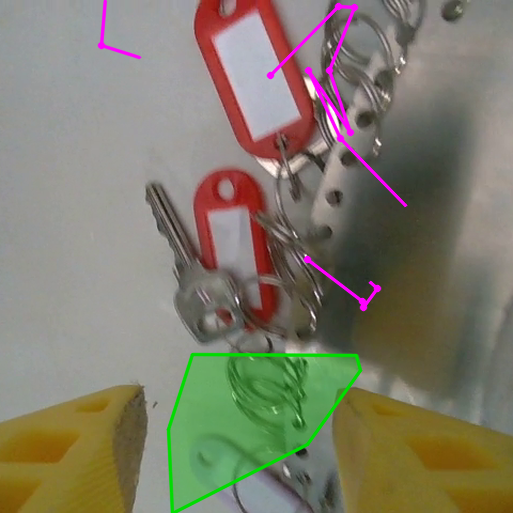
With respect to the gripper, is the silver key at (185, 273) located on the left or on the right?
My answer: left.
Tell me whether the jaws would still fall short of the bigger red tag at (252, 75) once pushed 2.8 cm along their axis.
Yes
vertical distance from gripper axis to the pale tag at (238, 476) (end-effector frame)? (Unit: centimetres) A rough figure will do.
Estimate: 6 cm down.
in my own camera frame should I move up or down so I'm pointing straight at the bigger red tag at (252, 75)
I'd say up.
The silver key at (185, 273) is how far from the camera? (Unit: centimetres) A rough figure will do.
Looks like 14 cm.
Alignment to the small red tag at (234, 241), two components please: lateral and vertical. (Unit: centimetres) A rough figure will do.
Slide 0 cm left and 2 cm up.
